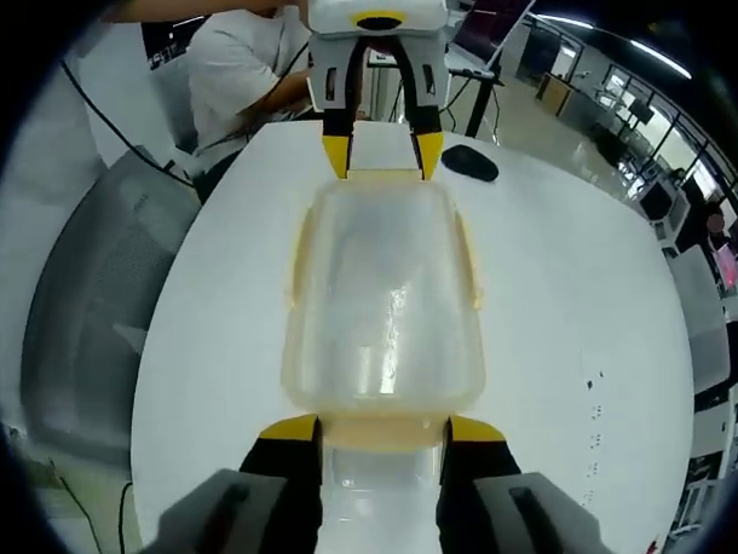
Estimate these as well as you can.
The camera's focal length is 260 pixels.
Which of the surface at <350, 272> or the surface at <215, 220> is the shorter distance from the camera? the surface at <350, 272>
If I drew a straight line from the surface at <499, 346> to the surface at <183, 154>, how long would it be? 97.8 centimetres
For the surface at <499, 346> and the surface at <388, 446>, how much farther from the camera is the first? 14.8 centimetres
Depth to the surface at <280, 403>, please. 21.5 centimetres
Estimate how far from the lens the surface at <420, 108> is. 15.9 centimetres
